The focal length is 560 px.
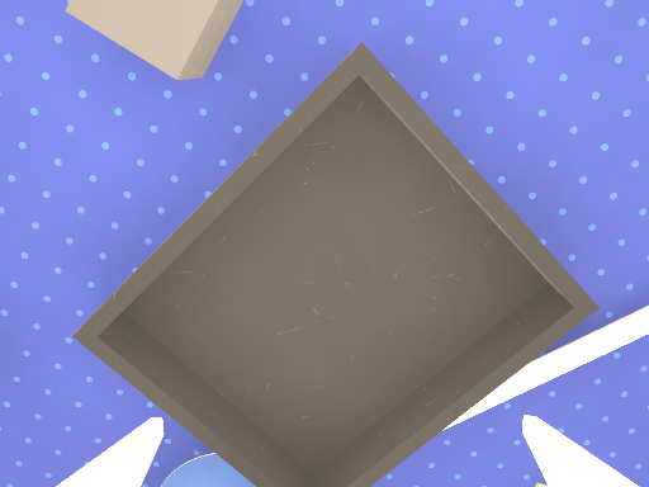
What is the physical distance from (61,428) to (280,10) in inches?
7.95

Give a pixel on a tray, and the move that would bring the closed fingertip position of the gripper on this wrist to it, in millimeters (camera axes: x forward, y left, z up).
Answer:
[337,294], offset (70, -1, 30)

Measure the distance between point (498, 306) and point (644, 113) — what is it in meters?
0.091

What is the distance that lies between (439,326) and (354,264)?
0.148 ft

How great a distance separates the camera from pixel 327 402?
9.52 inches

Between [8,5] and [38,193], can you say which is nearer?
[8,5]

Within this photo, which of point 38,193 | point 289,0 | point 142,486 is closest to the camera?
point 289,0

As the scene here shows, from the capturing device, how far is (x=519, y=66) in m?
0.202

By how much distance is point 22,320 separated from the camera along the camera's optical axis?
0.767ft

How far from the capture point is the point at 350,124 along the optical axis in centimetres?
20.6

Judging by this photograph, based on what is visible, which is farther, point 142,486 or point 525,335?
point 142,486

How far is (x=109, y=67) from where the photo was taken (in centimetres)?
20.3

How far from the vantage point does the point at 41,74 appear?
20.4cm

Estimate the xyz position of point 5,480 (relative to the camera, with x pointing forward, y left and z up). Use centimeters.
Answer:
(25.8, 14.8, -11.0)

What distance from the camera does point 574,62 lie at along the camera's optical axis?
20.2 centimetres

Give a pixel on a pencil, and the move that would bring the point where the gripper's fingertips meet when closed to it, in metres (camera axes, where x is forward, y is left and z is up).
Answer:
(565, 359), offset (0.071, -0.094, 0.003)

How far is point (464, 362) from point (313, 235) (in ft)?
0.266

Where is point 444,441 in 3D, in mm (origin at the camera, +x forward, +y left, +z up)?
(251, -54, -90)

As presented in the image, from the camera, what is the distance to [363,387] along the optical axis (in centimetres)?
23.9
